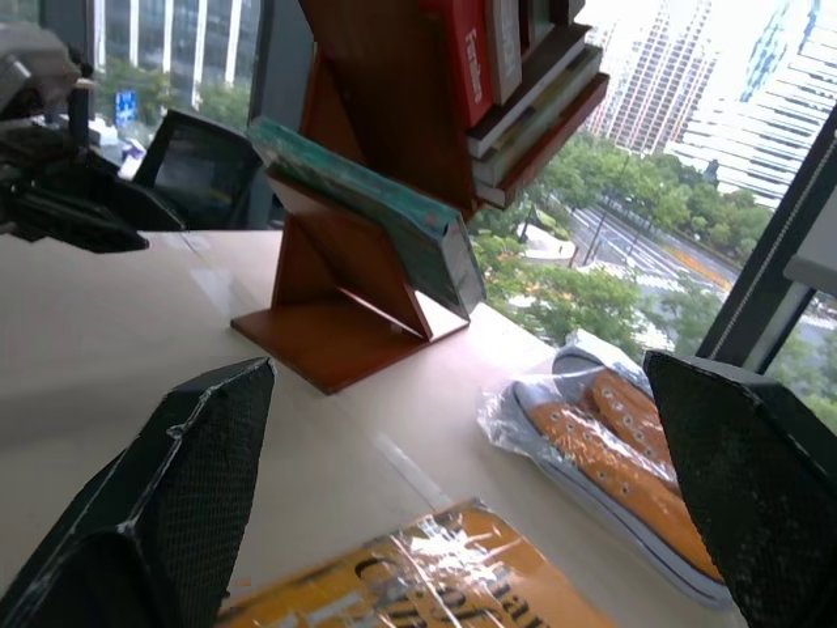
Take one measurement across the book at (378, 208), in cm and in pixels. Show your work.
Actual size ≈ 25.3 cm
Edges: (255, 121), (483, 282)
Size in pixels = √((483 - 255)² + (282 - 121)²) = 279 px
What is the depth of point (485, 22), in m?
0.415
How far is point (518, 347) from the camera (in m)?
0.681
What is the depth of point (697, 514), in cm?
8.4
